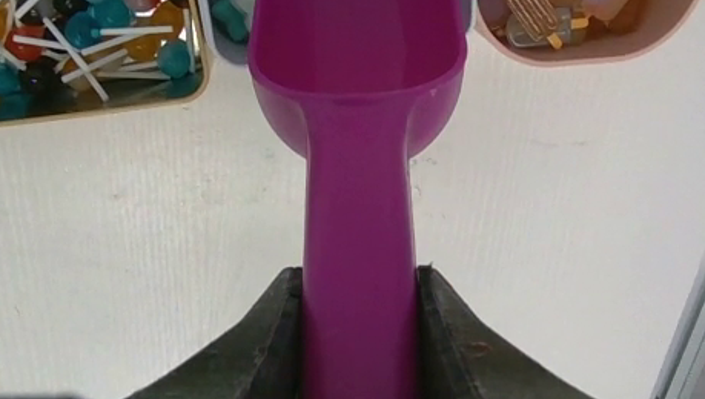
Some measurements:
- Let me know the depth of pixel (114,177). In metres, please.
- Looks like 0.315 metres.
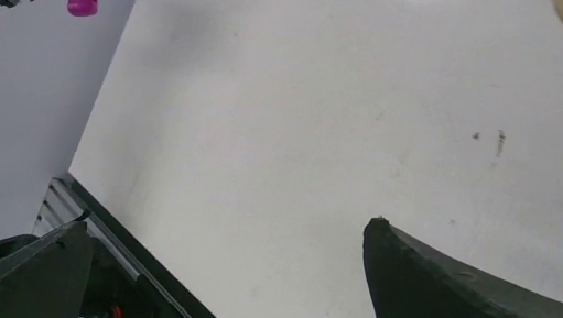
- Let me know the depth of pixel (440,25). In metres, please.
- Looks like 0.377 metres.
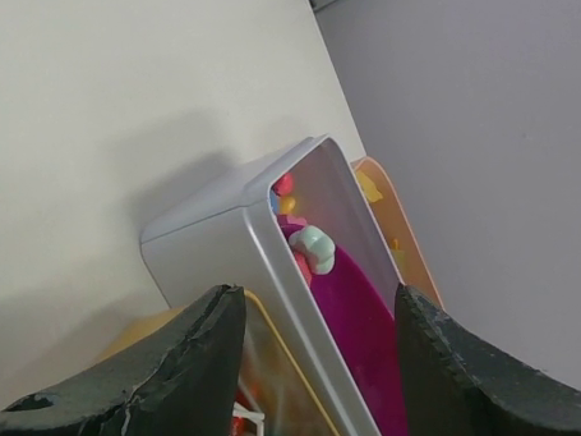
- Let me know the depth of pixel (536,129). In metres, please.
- Looks like 0.526 metres.
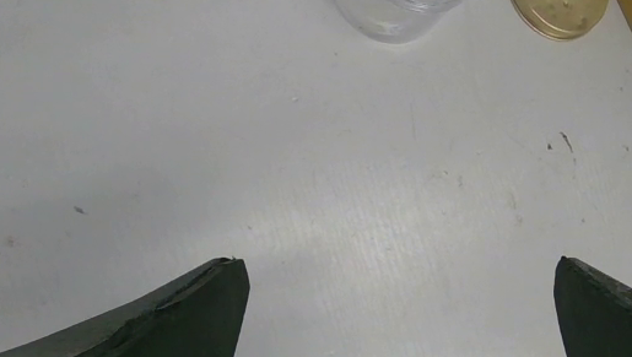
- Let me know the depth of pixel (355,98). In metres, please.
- Looks like 0.341 metres.
